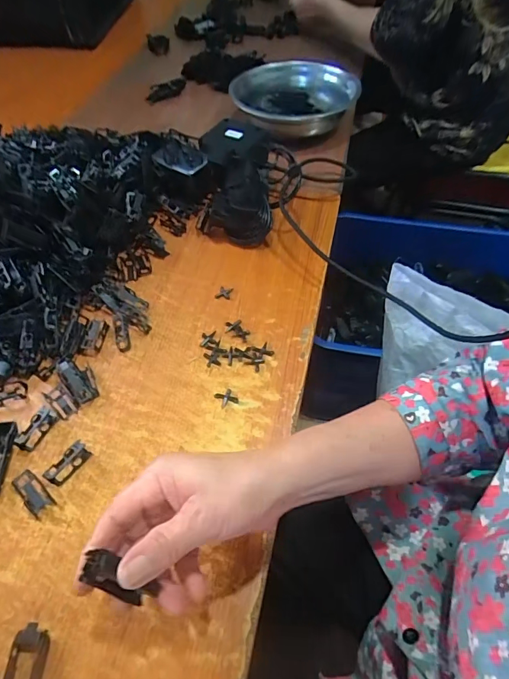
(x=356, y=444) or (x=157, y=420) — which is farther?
(x=157, y=420)

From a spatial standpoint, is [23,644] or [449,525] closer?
[23,644]

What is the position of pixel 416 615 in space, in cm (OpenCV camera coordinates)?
(13.0, 22.1, 34.0)

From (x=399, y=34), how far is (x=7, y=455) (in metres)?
0.94

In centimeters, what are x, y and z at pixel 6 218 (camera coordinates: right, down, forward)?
(-28.2, -13.7, 48.1)

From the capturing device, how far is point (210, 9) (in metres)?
1.13

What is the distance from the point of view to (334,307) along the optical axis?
100.0 centimetres

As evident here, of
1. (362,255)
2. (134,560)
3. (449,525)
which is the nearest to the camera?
(134,560)

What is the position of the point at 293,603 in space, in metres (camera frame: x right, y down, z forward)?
(0.044, 0.301, 0.485)

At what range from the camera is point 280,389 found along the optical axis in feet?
1.37

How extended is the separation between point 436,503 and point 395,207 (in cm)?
83.6

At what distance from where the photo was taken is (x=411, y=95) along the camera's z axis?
0.89m

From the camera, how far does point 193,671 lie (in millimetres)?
291

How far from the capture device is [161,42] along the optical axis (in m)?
0.99

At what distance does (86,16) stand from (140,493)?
1146 millimetres

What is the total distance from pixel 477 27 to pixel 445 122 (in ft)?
0.54

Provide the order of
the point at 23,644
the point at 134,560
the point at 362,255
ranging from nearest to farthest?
the point at 134,560, the point at 23,644, the point at 362,255

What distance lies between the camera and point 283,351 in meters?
0.45

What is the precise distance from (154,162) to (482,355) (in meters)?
0.47

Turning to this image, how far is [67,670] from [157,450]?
16.3 centimetres

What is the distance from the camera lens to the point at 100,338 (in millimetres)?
458

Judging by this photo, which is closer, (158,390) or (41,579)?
(41,579)

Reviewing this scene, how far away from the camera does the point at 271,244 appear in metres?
0.55
